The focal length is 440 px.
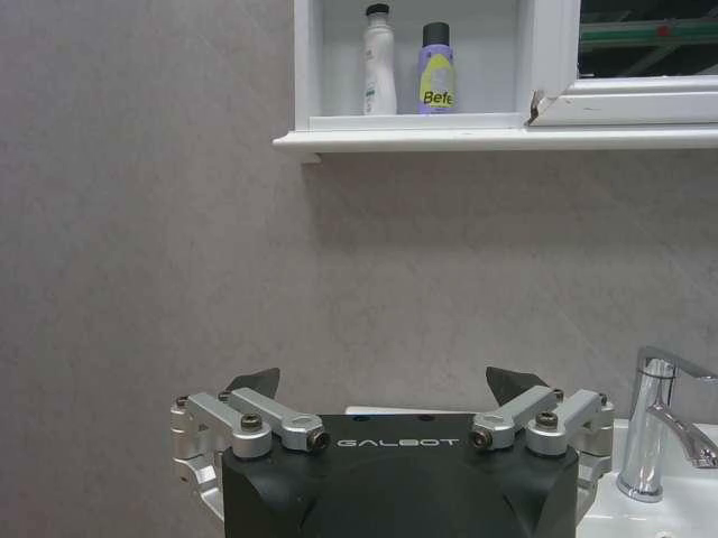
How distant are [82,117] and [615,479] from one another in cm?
94.5

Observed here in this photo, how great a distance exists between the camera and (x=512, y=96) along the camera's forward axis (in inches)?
23.71

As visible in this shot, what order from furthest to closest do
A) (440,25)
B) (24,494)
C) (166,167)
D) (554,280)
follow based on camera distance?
(24,494) > (166,167) > (554,280) > (440,25)

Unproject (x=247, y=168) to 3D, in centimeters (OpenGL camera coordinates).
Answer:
(-17.0, 16.0, -66.4)

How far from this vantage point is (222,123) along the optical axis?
0.662 metres

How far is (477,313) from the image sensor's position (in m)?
0.639

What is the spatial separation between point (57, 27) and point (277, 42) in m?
0.351

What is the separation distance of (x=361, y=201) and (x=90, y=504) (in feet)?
2.342

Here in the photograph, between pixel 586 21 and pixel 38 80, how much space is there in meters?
0.792

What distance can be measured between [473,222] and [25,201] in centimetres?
71.5

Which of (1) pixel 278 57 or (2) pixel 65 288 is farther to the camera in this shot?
(2) pixel 65 288

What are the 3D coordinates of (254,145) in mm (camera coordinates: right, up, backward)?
(-159, 194, -659)

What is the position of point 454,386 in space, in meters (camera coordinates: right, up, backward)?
(0.141, -0.166, -0.656)

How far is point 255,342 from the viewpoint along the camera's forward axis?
27.28 inches

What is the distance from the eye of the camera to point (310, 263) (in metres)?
0.666

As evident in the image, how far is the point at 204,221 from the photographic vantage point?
681 millimetres

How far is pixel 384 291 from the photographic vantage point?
2.149 feet

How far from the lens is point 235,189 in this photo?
2.197 feet

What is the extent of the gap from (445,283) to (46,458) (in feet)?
2.479

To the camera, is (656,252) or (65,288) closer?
(656,252)

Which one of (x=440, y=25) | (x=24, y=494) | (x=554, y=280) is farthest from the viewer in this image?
(x=24, y=494)

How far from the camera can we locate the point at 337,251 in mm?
658

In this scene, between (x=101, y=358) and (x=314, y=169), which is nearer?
(x=314, y=169)
